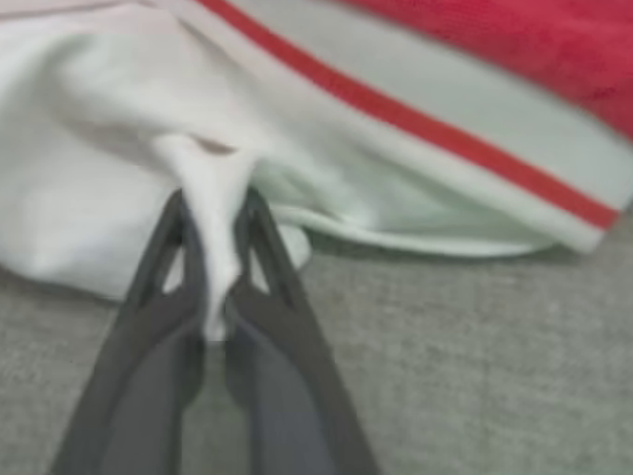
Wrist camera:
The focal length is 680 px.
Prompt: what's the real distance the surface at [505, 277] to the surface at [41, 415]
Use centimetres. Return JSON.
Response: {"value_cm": 7.3}

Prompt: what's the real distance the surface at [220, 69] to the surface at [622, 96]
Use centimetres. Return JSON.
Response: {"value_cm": 5.6}

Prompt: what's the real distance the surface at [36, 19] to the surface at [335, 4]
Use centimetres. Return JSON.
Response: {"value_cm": 4.6}

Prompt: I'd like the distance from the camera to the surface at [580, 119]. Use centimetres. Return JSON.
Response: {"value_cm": 9.8}

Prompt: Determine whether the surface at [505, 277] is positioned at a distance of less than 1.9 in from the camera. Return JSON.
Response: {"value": false}

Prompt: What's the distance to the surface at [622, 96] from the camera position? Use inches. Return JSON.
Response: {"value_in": 3.8}

